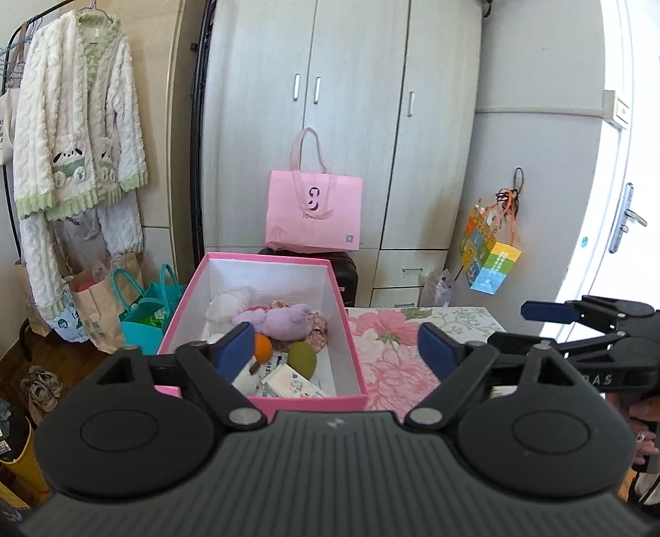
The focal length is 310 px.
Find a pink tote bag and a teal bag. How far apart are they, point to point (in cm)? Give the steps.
Pink tote bag: pixel (312, 215), depth ≈ 101.9 cm
Teal bag: pixel (159, 299), depth ≈ 96.0 cm
Gap in the image plane ≈ 61.8 cm
Depth gap = 101.9 - 96.0 = 5.9 cm
Straight-line distance = sqrt(gap in the image plane^2 + depth gap^2) = sqrt(61.8^2 + 5.9^2) = 62.1 cm
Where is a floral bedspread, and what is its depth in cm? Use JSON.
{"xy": [397, 377], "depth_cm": 42.2}
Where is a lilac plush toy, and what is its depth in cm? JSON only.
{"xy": [278, 323], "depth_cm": 39.2}
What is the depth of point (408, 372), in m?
0.434
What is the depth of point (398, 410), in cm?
36.3
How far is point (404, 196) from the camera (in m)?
1.196
